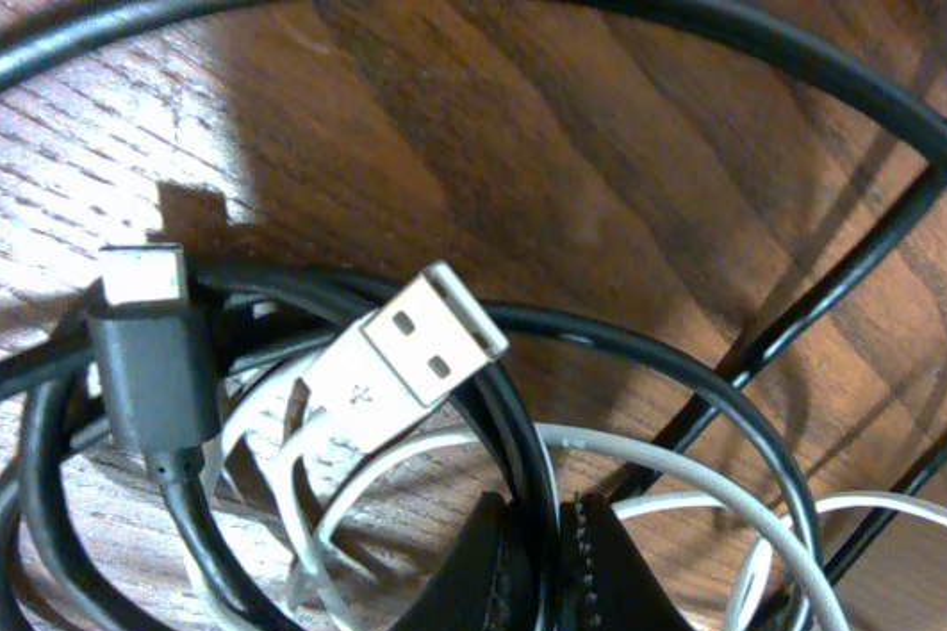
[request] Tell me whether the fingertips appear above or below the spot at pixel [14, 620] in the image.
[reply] Above
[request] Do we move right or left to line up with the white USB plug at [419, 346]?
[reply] Left
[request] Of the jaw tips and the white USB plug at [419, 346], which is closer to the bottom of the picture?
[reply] The jaw tips
